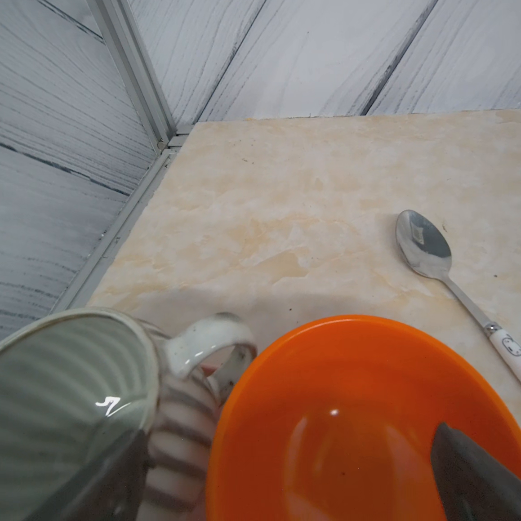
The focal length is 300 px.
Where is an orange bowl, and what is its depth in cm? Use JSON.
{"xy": [331, 402], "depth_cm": 15.6}
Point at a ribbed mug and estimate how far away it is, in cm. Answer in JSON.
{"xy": [36, 402], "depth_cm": 12.6}
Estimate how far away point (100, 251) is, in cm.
28.9
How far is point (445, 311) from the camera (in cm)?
20.2
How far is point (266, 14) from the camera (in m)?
0.314
